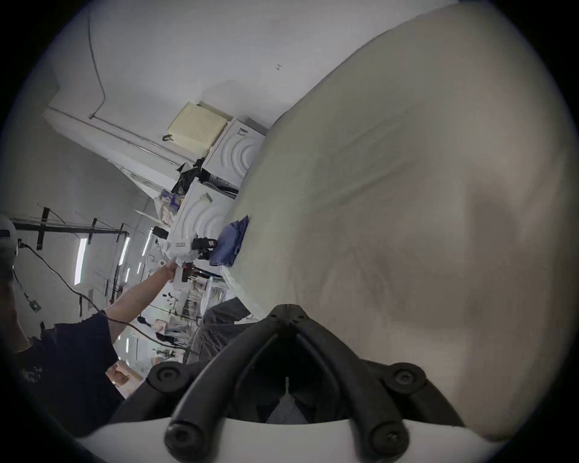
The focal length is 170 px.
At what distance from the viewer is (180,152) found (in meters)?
1.710

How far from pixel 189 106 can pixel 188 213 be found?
1035 mm

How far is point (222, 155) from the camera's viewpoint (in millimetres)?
1164

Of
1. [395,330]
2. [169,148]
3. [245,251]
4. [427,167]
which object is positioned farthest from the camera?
[169,148]

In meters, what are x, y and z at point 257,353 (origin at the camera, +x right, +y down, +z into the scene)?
(-0.014, 0.052, 0.061)

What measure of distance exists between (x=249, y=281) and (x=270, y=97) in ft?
4.345

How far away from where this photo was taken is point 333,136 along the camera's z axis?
0.319 m

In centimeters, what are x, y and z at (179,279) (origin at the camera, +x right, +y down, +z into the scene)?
(-40.9, 17.6, 53.7)

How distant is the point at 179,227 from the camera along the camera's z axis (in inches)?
39.71

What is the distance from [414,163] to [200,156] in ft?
5.811

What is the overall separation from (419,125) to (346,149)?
0.444 feet

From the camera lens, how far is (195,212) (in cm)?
106.8

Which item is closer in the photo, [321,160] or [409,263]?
[409,263]

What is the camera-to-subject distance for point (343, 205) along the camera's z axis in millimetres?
222

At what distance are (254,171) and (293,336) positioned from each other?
3.149 feet

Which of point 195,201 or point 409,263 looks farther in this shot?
point 195,201

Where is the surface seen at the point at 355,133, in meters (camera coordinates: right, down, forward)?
(0.115, -0.173, 0.254)

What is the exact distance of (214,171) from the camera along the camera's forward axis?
3.716 feet

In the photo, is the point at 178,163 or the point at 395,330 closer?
the point at 395,330

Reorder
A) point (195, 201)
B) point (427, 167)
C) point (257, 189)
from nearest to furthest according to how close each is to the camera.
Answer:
point (427, 167) → point (257, 189) → point (195, 201)

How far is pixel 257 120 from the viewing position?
4.383ft

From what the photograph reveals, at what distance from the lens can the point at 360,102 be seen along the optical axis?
0.278 metres

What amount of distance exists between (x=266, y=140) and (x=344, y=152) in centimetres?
104.2
